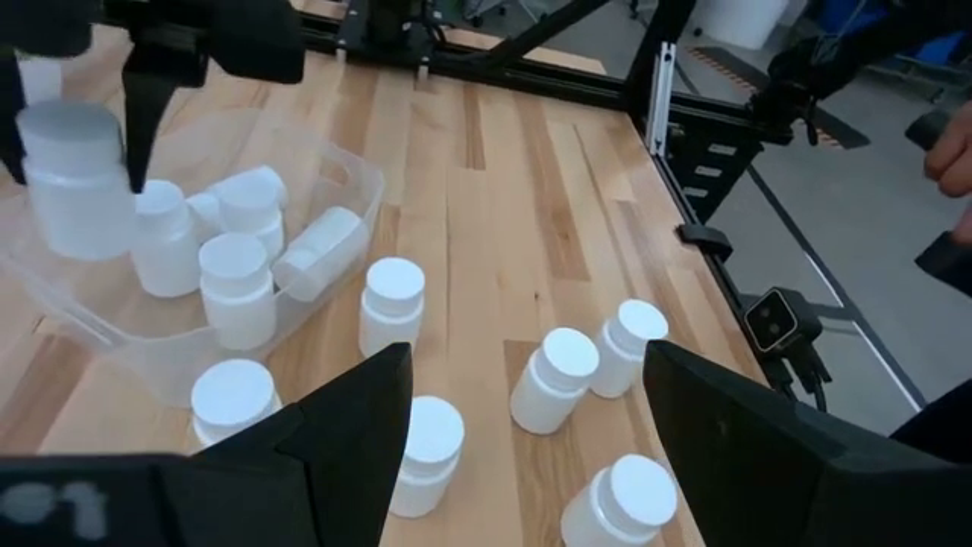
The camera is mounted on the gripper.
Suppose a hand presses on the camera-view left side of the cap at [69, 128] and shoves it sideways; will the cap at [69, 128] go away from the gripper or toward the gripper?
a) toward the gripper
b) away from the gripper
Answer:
a
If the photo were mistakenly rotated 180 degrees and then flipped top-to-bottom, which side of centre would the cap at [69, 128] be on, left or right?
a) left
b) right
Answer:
b
